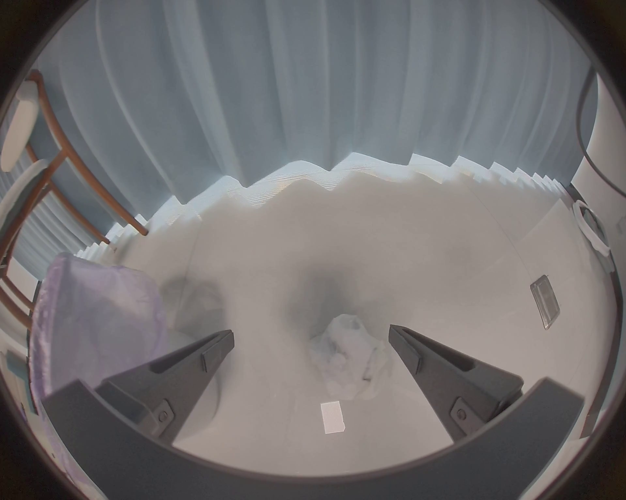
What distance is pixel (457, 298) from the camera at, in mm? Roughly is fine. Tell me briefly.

The camera is 237 mm from pixel (457, 298).

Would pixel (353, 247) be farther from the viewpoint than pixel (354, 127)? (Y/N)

N

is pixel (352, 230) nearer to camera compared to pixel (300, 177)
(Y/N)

Y

